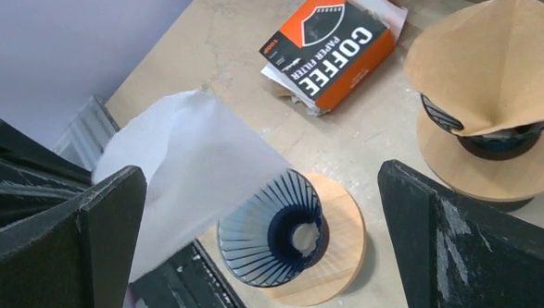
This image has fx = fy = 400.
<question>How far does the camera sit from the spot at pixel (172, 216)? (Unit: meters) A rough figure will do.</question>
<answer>0.18 meters, roughly.</answer>
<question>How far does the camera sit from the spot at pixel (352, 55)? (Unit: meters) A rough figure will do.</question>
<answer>0.51 meters, roughly.</answer>
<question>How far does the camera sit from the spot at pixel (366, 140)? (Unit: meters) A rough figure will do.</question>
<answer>0.52 meters, roughly.</answer>
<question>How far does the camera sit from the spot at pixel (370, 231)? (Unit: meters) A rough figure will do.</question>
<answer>0.48 meters, roughly.</answer>
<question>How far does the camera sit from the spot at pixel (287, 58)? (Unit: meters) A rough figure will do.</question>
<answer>0.55 meters, roughly.</answer>
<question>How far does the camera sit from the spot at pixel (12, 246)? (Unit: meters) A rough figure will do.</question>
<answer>0.08 meters, roughly.</answer>
